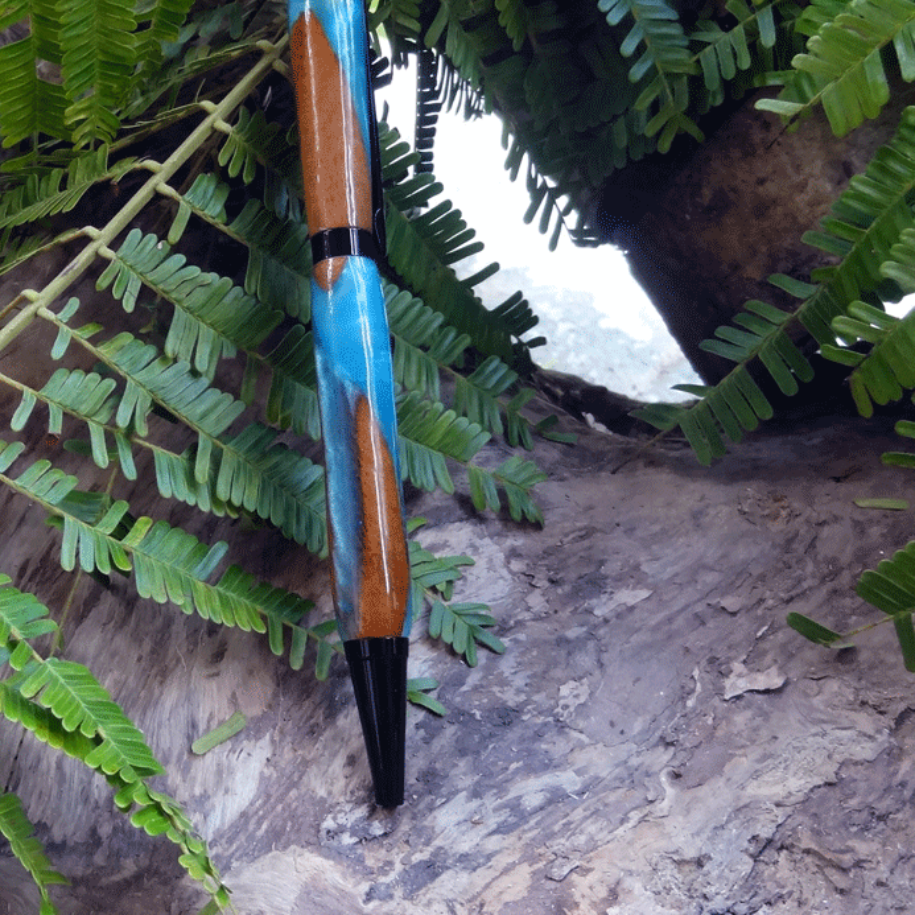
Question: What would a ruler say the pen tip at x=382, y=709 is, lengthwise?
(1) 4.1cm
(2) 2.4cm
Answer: 2

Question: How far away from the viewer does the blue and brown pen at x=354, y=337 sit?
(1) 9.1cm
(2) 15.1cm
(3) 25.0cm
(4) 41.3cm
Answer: 3

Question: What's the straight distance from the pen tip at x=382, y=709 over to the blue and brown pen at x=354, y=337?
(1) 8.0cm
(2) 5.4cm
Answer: 2

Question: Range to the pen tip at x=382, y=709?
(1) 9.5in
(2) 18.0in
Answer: 1

